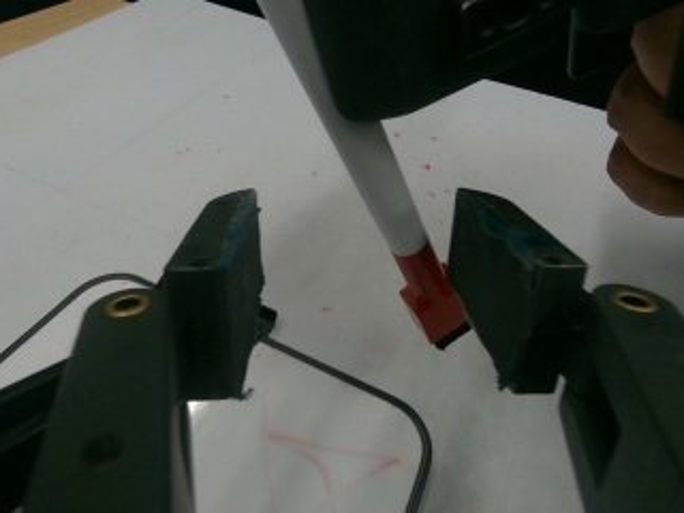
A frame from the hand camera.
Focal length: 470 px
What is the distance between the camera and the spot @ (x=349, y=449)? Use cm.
16.5 cm

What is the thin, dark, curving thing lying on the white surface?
It looks like a thin cable or cord.

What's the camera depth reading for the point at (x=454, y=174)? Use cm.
29.7 cm

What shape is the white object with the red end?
A long, straight rod

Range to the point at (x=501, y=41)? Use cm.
7.3 cm

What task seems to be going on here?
The gripper seems to be lined up to grasp the red-tipped white stick over the marked white surface.

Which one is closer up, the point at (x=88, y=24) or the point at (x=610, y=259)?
The point at (x=610, y=259)

